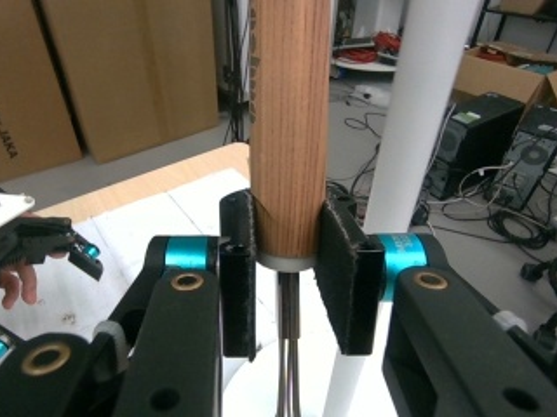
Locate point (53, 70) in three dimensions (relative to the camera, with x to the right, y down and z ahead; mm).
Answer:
(-1043, -642, 1655)

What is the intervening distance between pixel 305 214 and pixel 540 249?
1755mm

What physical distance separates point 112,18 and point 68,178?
2.619 ft

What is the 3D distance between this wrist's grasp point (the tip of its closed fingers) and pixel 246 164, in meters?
0.640

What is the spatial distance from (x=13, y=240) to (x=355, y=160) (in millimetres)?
1850

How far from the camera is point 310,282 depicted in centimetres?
49.4

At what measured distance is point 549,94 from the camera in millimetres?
2243

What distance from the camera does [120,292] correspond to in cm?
46.6

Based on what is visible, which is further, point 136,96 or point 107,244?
point 136,96

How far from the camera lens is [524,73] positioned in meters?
2.264

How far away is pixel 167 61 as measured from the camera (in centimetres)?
188.3

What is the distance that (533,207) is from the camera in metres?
1.708

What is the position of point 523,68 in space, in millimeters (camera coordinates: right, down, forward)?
(1474, -851, 2419)

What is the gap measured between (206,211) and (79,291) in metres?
0.220

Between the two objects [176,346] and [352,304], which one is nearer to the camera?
[176,346]

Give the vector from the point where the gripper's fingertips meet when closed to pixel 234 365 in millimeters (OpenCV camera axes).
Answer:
(-46, 160, 284)

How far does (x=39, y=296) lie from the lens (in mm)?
455

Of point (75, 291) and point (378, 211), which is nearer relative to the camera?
point (378, 211)

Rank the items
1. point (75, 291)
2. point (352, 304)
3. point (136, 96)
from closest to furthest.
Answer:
point (352, 304) → point (75, 291) → point (136, 96)

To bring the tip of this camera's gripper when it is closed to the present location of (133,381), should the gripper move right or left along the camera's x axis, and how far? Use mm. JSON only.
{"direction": "left", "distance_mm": 17}

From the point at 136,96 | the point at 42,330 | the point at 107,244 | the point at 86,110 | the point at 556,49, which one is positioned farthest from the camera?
the point at 556,49

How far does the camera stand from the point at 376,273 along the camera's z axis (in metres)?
0.076

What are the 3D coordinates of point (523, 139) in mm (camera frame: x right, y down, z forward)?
(928, -263, 1523)

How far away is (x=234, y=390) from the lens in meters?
0.365

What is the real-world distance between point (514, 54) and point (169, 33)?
7.101 ft

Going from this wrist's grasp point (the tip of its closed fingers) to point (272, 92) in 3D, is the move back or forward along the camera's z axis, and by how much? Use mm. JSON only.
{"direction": "back", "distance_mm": 26}

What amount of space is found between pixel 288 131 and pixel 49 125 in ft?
6.754
